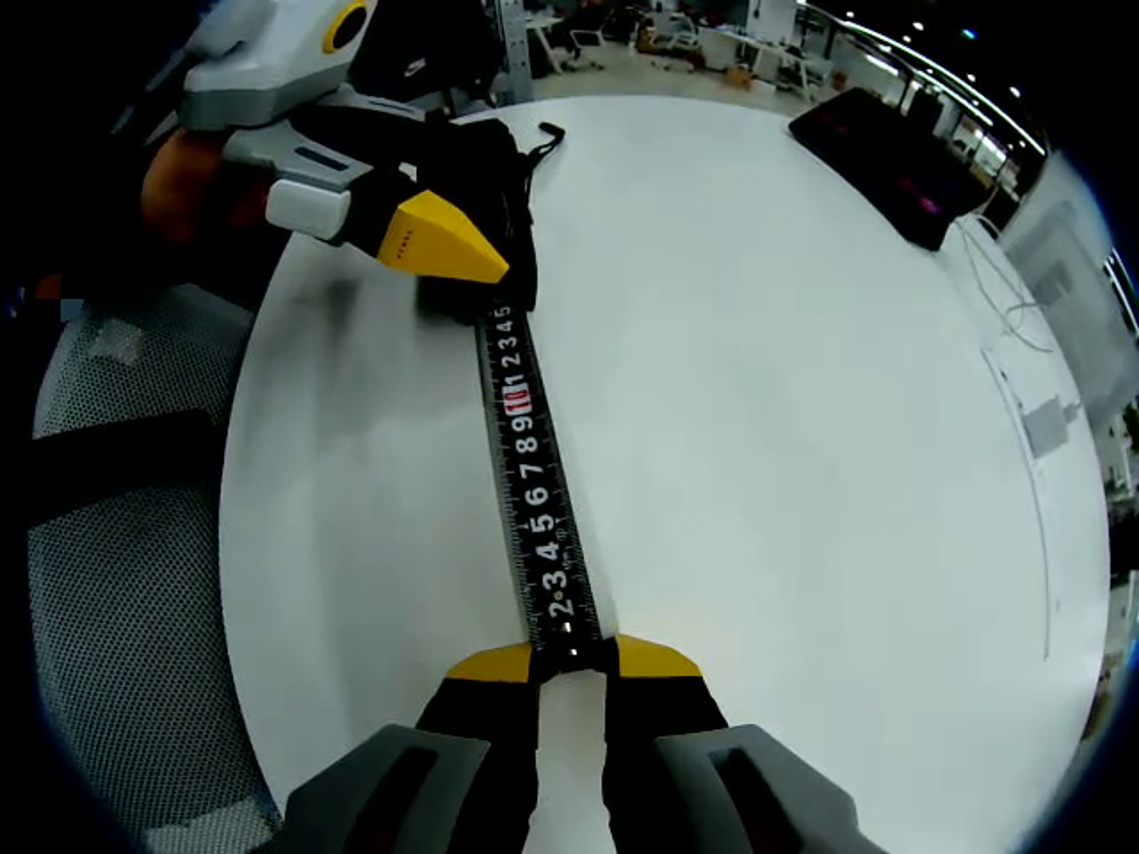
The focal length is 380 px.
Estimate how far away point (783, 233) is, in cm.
19.0
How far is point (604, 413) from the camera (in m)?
0.156
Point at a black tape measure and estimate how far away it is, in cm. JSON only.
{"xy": [552, 579], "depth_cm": 11.4}
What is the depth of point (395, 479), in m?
0.154
